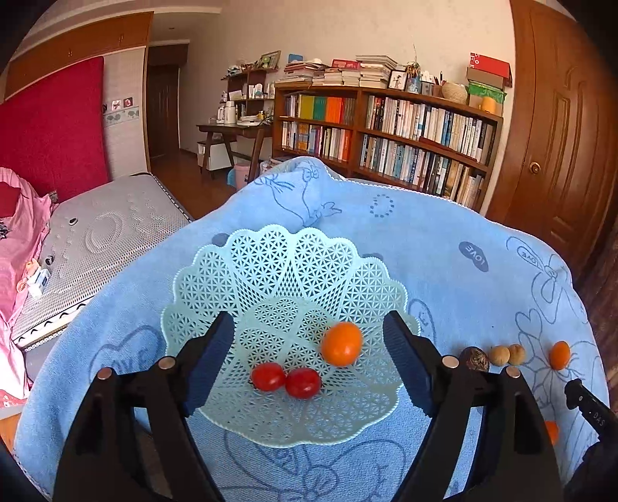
Q1. Estimate how far the orange round fruit located at (342, 343) lies from the pale green lattice plastic basket located at (270, 263) in the physical scene. Give it in meters. Leave out the unit.
A1. 0.118

Q2. What depth does the camera see the pale green lattice plastic basket at in meters? Leave out the unit.
A2. 0.259

Q3. Please work out how wide the orange round fruit is. Give it in meters. Leave out the unit.
A3. 0.037

